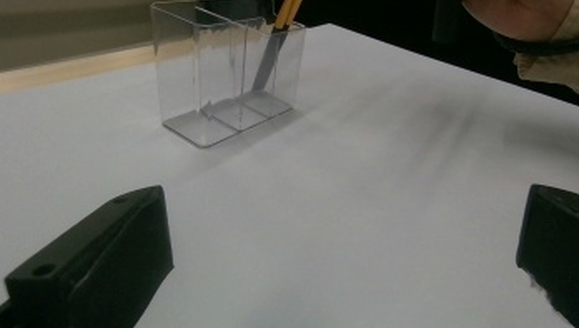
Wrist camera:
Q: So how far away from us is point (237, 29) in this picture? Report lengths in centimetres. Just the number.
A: 27.2
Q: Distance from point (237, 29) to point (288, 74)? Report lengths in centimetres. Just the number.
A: 8.8
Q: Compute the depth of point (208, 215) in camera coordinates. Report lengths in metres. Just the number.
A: 0.243
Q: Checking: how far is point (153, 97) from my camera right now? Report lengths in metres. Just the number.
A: 0.368
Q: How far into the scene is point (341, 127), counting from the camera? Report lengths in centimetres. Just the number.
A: 36.8
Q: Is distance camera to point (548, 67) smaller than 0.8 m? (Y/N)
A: Y
